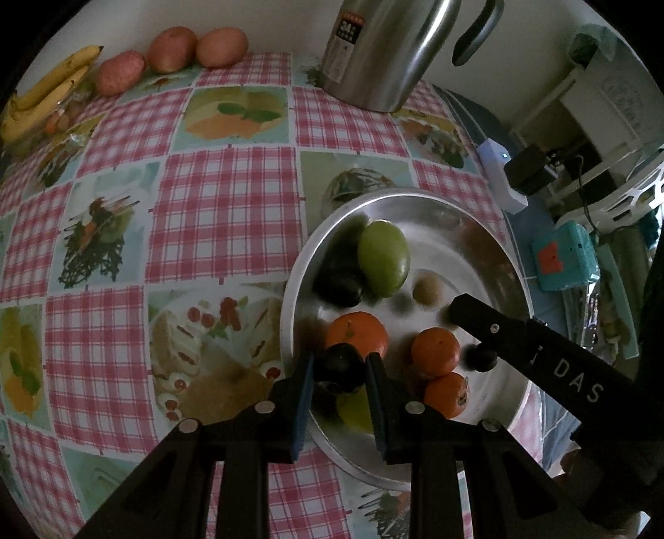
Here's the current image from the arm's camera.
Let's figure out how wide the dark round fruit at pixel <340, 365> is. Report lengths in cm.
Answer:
2.4 centimeters
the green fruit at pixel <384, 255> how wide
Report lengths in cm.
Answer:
3.6 centimeters
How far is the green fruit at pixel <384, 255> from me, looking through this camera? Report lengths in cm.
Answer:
16.5 centimeters
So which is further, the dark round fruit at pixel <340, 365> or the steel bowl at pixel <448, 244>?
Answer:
the steel bowl
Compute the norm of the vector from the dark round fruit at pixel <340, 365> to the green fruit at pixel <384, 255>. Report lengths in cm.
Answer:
8.1 centimeters
